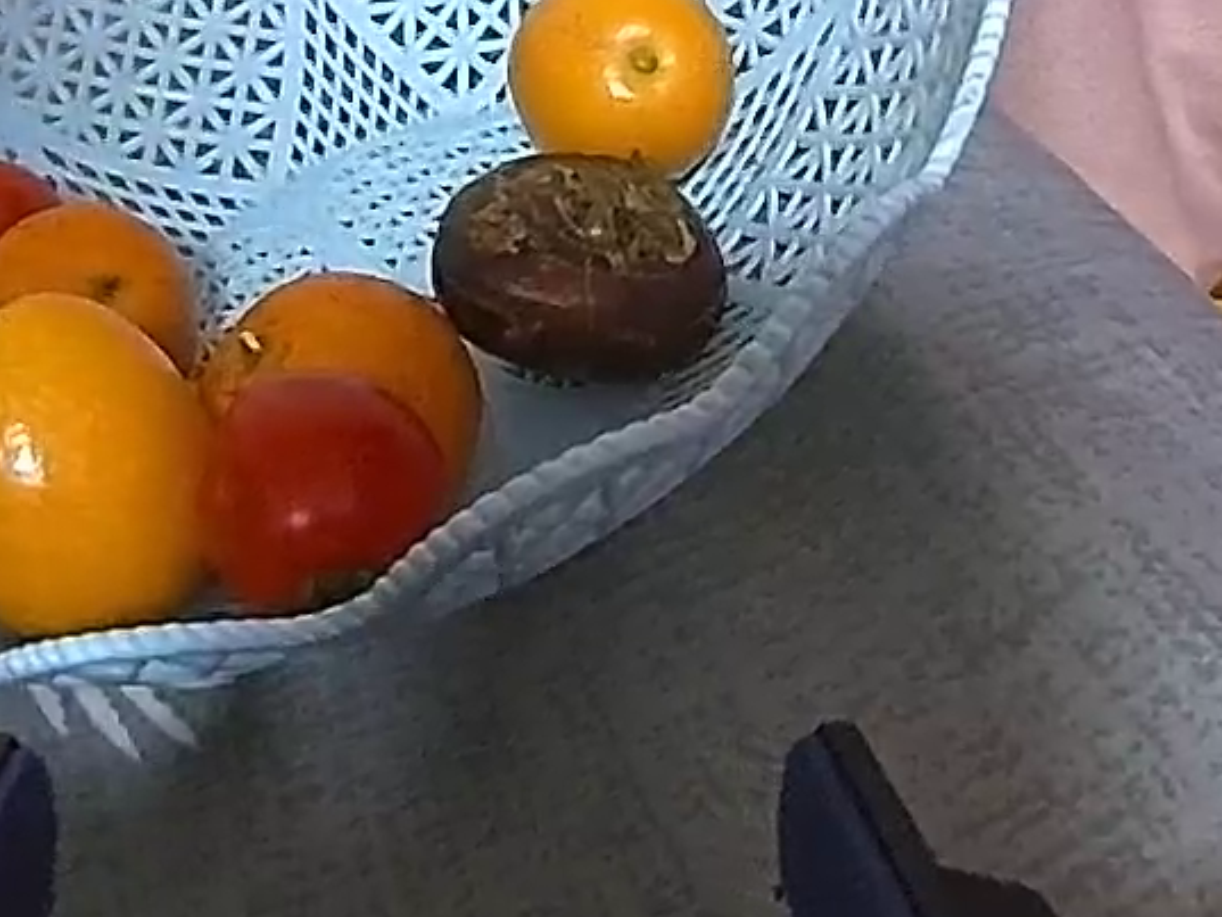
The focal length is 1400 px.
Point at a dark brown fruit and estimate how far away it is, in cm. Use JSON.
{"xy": [563, 260], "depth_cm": 18.8}
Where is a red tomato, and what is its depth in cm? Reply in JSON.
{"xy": [321, 476], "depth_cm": 15.2}
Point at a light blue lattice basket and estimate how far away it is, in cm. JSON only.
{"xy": [260, 55], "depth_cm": 28.7}
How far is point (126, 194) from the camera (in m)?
0.277
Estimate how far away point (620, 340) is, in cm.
18.8
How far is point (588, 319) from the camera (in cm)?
18.8
